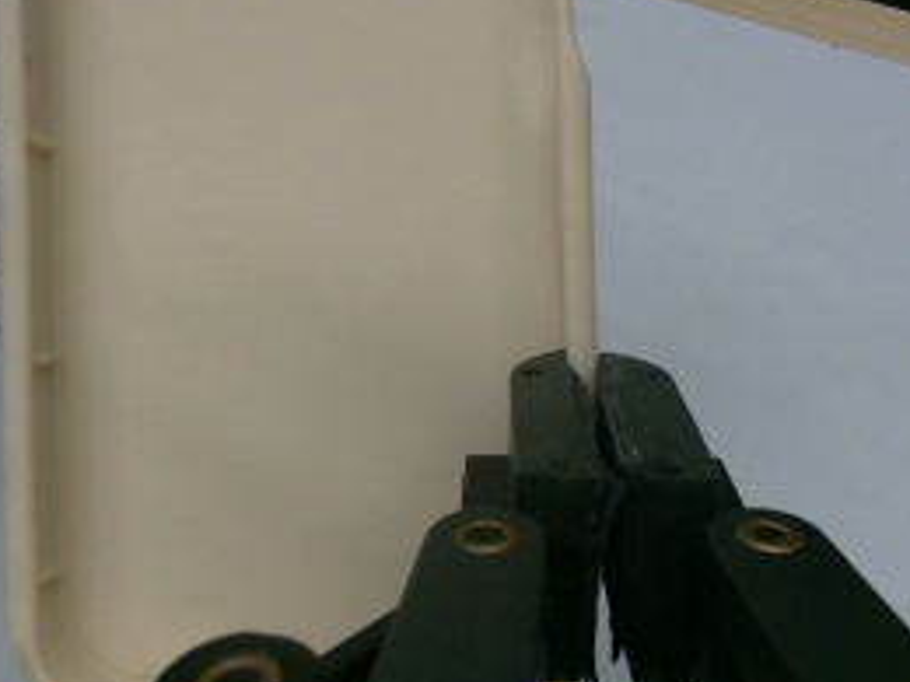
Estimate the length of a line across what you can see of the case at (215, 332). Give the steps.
Actual size ≈ 7.0 cm
Opposite edges: (3, 338), (591, 323)
Apparent size = √((591 − 3)² + (338 − 323)²) = 588 px
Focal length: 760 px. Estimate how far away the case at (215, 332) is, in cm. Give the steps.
Depth = focal length × actual size ÷ apparent size = 760 × 7.0 ÷ 588 = 9.0 cm
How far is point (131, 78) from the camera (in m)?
0.095
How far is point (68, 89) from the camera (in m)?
0.094
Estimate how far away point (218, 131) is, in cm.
9.5
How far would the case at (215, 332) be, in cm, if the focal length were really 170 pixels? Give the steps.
Depth = focal length × actual size ÷ apparent size = 170 × 7.0 ÷ 588 = 2.0 cm
